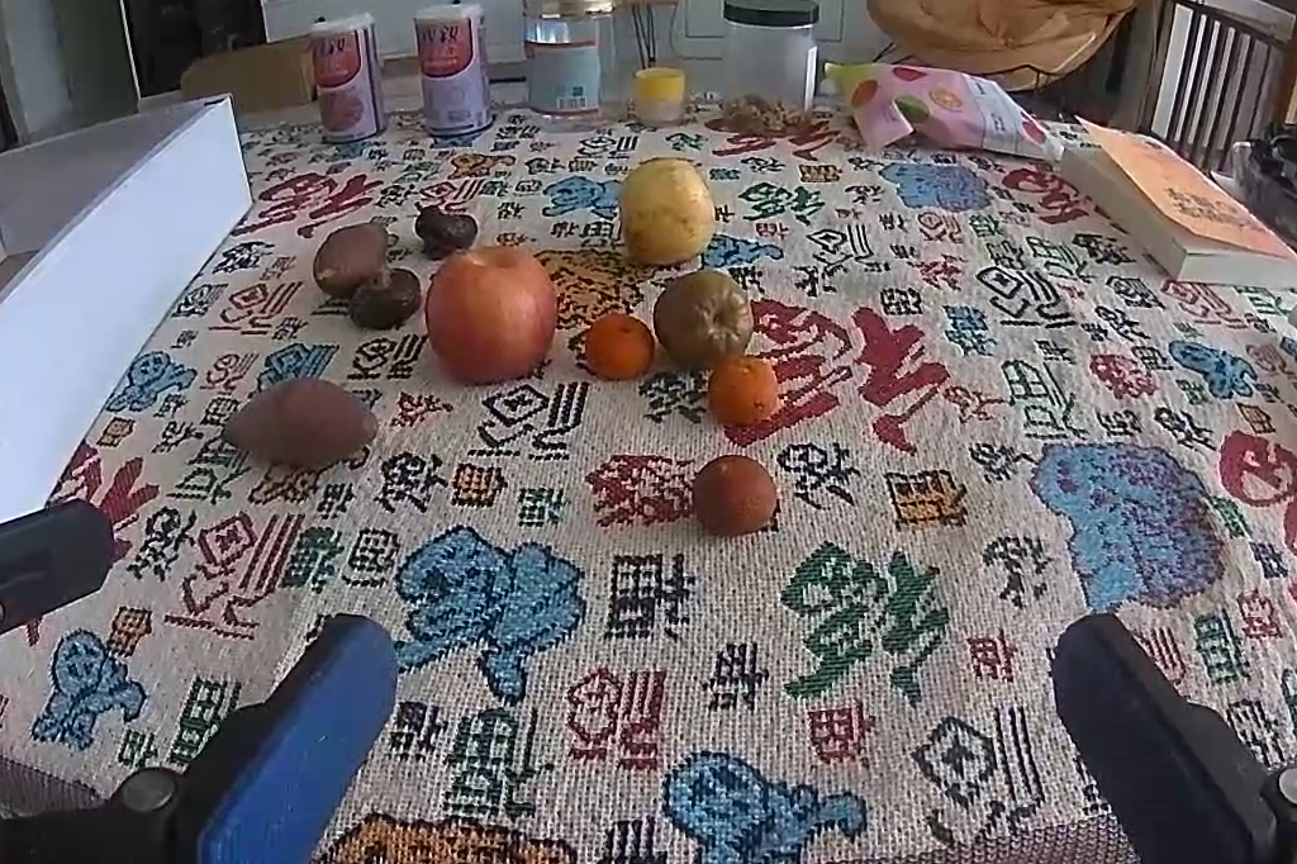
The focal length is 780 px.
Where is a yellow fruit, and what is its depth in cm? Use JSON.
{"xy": [661, 207], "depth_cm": 42.7}
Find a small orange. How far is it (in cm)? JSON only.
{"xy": [620, 350], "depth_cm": 36.7}
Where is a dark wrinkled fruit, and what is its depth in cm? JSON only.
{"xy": [380, 304], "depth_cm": 40.2}
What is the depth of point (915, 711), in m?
0.237
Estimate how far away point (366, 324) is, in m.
0.408
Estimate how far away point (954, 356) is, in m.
0.401
